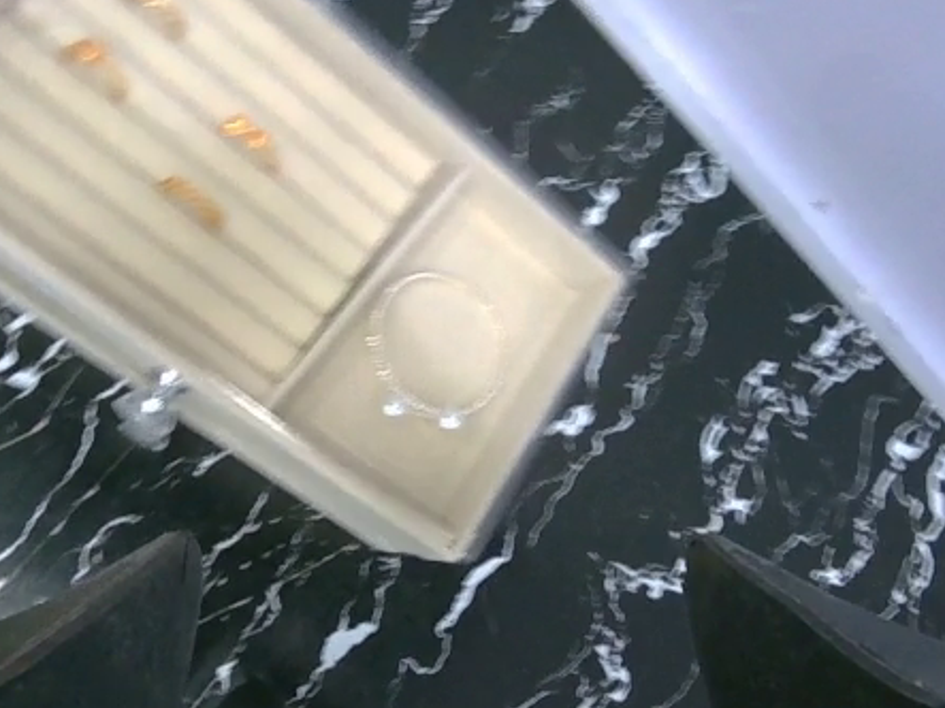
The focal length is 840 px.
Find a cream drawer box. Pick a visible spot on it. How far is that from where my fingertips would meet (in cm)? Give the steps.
Where the fingertips would meet: pixel (440, 551), depth ~ 14.9 cm
Cream drawer box: pixel (135, 135), depth ~ 27.6 cm
Forward = object depth - fingertip depth = 27.6 - 14.9 = 12.7 cm
Right of the fingertips ~ -10.3 cm
Down from the fingertips ~ -12.1 cm
Distance = sqrt(forward**2 + right**2 + down**2) = sqrt(12.7**2 + (-10.3)**2 + (-12.1)**2) = 20.3 cm
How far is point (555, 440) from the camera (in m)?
0.430
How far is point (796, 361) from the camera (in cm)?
49.8
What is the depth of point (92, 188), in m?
0.269
